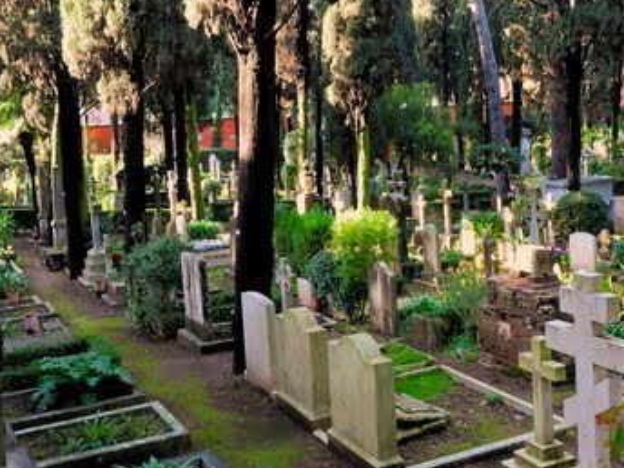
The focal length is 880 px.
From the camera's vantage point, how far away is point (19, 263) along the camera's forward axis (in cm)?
1820

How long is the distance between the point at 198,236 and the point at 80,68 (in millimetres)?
5258

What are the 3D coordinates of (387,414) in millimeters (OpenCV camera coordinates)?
(622, 1437, 7099)

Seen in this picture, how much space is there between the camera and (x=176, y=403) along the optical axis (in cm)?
958

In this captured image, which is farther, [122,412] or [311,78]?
[311,78]

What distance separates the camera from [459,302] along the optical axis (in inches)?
437

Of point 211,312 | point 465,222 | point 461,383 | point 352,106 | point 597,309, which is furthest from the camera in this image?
point 352,106

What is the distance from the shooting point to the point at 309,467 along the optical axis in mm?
7558

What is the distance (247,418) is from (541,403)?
11.1ft

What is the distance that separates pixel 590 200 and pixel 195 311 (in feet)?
28.7

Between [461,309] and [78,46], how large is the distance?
7.97 metres

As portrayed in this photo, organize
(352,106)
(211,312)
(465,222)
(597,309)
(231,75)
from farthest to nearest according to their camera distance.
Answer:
(231,75) > (352,106) > (465,222) > (211,312) > (597,309)

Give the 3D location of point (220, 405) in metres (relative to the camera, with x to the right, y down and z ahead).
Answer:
(-0.92, 1.77, 9.40)

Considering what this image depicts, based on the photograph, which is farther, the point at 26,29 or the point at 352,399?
the point at 26,29

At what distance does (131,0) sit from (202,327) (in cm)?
589

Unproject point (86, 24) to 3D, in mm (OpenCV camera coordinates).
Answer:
(-3649, -3447, 14622)

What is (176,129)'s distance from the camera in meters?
18.9

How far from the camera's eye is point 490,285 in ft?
38.2

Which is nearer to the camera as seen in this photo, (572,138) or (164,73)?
(164,73)

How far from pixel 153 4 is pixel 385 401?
978cm

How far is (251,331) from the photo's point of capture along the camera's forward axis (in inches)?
387

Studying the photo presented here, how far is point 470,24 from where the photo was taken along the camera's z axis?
31476 mm

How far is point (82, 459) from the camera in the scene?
24.0ft
